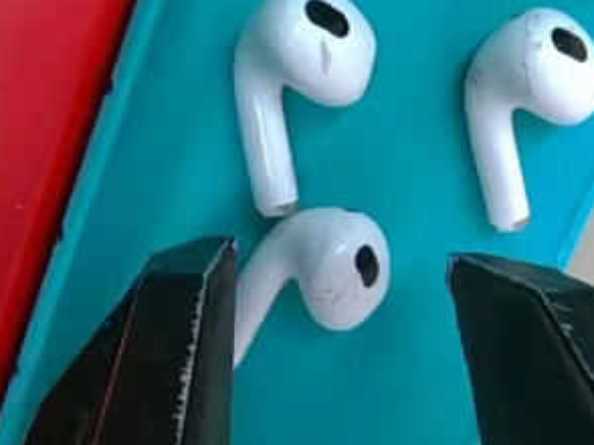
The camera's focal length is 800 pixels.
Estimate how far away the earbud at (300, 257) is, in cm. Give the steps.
Actual size ~ 1.6 cm
Opposite edges: (290, 218), (319, 325)
Size in the image = sqrt((319 - 290)**2 + (325 - 218)**2) = 111 px
Depth = focal length * actual size / size in the image = 800 * 1.6 / 111 = 11.5 cm
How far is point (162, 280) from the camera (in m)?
0.092
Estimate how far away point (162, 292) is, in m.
0.090
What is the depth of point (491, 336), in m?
0.100
